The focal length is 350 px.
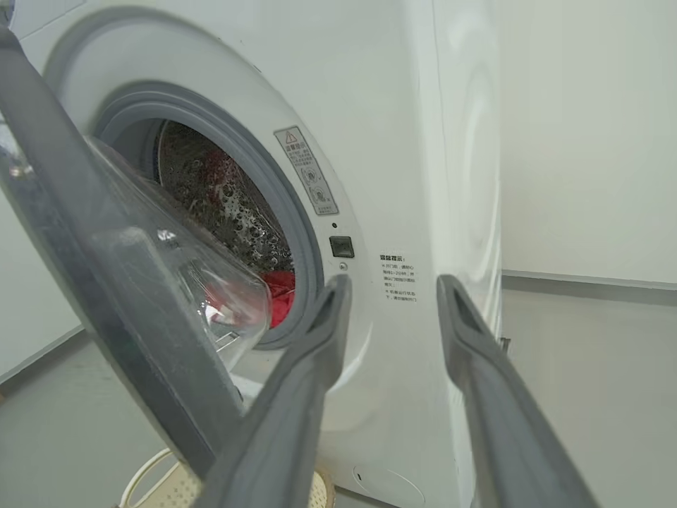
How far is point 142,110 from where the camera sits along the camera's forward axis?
1.183 feet

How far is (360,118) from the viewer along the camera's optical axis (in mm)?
244

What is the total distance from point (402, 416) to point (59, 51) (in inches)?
19.53

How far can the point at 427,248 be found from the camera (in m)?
0.265

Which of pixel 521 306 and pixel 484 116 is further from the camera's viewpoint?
pixel 521 306

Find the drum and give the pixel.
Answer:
(240,219)

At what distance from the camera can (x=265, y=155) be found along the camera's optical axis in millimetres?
318

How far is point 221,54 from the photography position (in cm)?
28.1

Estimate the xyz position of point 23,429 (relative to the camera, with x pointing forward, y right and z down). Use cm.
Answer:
(88.4, -77.3, 43.0)

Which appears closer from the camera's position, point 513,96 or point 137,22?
point 137,22

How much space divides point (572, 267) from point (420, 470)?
64.0cm

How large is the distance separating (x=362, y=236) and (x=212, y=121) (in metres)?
0.164

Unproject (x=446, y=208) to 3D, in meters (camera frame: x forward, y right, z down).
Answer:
(0.268, 0.084, -0.036)

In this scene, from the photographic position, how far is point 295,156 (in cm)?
30.4

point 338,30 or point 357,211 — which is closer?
point 338,30

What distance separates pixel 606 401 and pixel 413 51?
706 millimetres

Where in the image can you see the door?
(72,233)

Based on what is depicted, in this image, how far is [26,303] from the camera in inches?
40.54

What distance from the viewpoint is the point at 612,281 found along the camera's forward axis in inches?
29.75
